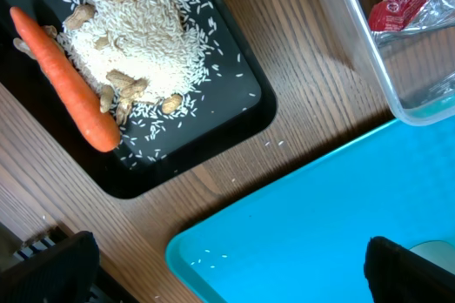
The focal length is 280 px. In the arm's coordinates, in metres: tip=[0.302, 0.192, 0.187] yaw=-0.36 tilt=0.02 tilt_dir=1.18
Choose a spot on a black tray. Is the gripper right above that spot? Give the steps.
Black tray: pixel (234, 114)
Going straight down, the gripper lands at: (231, 96)
Gap right in the picture ≈ 0.003 m
Gap up in the picture ≈ -0.019 m
Picture right, in the arm's axes = (cos(yaw), sin(yaw)) = (cos(-0.36), sin(-0.36)) = (0.936, -0.352)
Picture up, in the arm's axes = (-sin(yaw), cos(yaw)) = (0.352, 0.936)
Move = gap right × picture right + gap up × picture up = 0.003 × (0.936, -0.352) + (-0.019) × (0.352, 0.936) = (-0.004, -0.019) m
Goal = tip + move = (0.302, 0.192) + (-0.004, -0.019) = (0.298, 0.173) m
Length of the move = √((-0.004)² + (-0.019)²) = 0.019 m
Lined up (within 0.02 m)? 0.019 < 0.02, so yes
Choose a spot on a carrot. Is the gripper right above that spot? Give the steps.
Carrot: pixel (97, 125)
Going straight down, the gripper lands at: (231, 96)
Gap right in the picture ≈ -0.122 m
Gap up in the picture ≈ -0.022 m
Picture right, in the arm's axes = (cos(yaw), sin(yaw)) = (cos(-0.36), sin(-0.36)) = (0.936, -0.352)
Picture up, in the arm's axes = (-sin(yaw), cos(yaw)) = (0.352, 0.936)
Move = gap right × picture right + gap up × picture up = -0.122 × (0.936, -0.352) + (-0.022) × (0.352, 0.936) = (-0.122, 0.022) m
Goal = tip + move = (0.302, 0.192) + (-0.122, 0.022) = (0.180, 0.214) m
Length of the move = √((-0.122)² + 0.022²) = 0.124 m
Lined up (within 0.02 m)? 0.124 ≥ 0.02, so no
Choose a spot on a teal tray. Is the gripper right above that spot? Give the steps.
Teal tray: pixel (410, 185)
Going straight down, the gripper lands at: (231, 96)
Gap right in the picture ≈ 0.199 m
Gap up in the picture ≈ -0.098 m
Picture right, in the arm's axes = (cos(yaw), sin(yaw)) = (cos(-0.36), sin(-0.36)) = (0.936, -0.352)
Picture up, in the arm's axes = (-sin(yaw), cos(yaw)) = (0.352, 0.936)
Move = gap right × picture right + gap up × picture up = 0.199 × (0.936, -0.352) + (-0.098) × (0.352, 0.936) = (0.152, -0.162) m
Goal = tip + move = (0.302, 0.192) + (0.152, -0.162) = (0.454, 0.030) m
Length of the move = √(0.152² + (-0.162)²) = 0.222 m
Lined up (within 0.02 m)? 0.222 ≥ 0.02, so no
